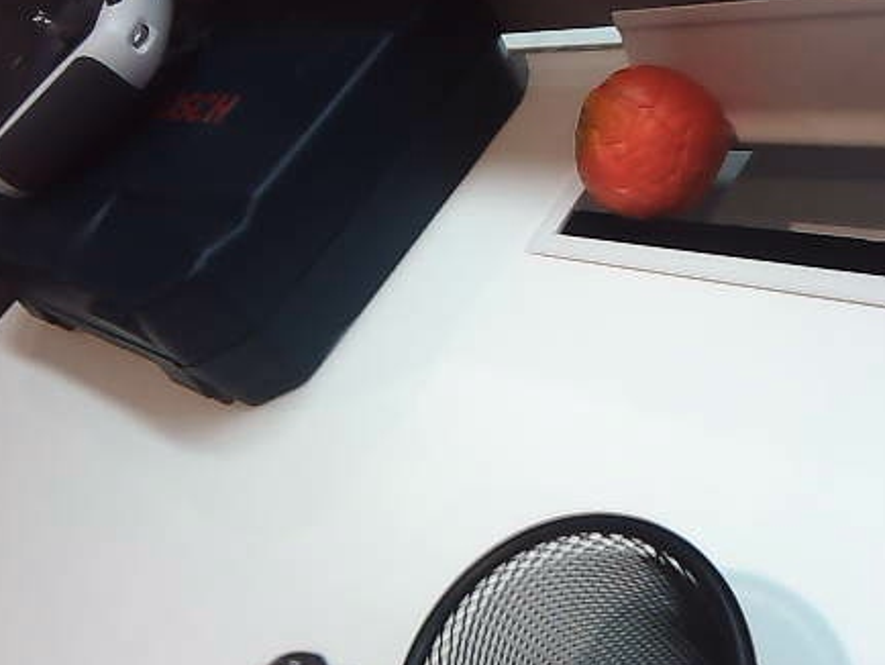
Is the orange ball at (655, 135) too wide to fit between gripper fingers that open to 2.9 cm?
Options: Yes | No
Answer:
Yes
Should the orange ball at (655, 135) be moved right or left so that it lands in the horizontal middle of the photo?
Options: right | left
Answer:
left
